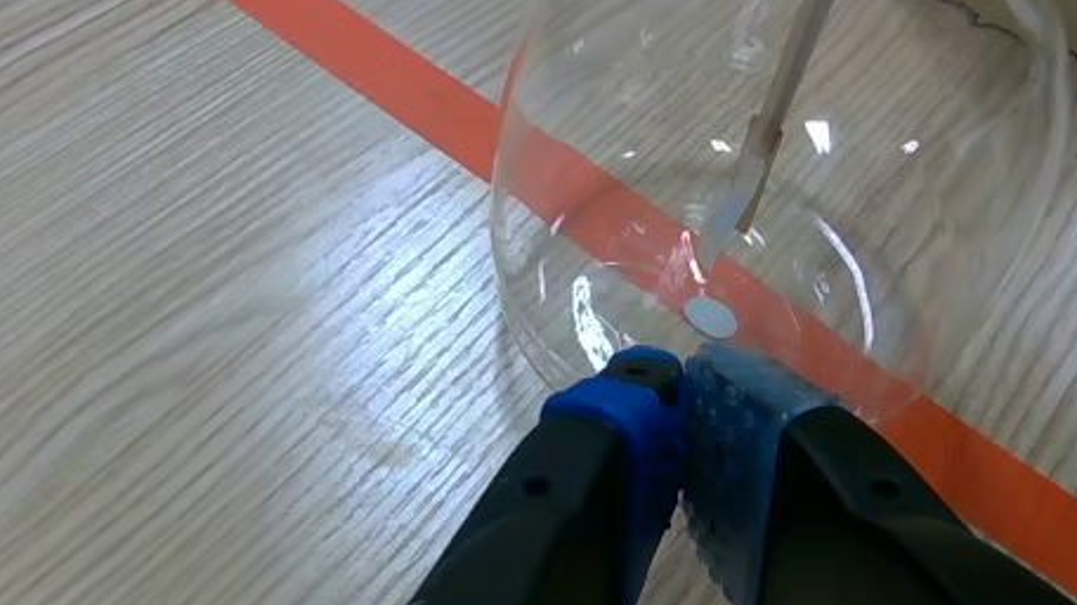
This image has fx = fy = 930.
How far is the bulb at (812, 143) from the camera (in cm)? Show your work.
Physical size ~ 13.4 cm
Edge pixels: (529, 29), (1028, 231)
Size in pixels = sqrt((1028 - 529)**2 + (231 - 29)**2) = 538 px
Depth = focal length * physical size / size in pixels = 930 * 13.4 / 538 = 23.2 cm
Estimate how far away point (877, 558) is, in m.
0.085
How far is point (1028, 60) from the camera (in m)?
0.259
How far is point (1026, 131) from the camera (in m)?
0.245
